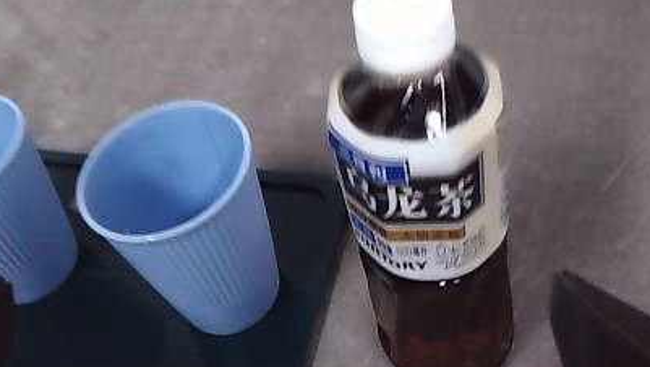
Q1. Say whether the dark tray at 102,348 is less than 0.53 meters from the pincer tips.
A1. Yes

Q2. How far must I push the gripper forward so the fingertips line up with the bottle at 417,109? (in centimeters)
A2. Approximately 11.8 centimeters

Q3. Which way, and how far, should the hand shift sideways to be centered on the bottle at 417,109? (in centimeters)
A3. 4.4 centimeters right

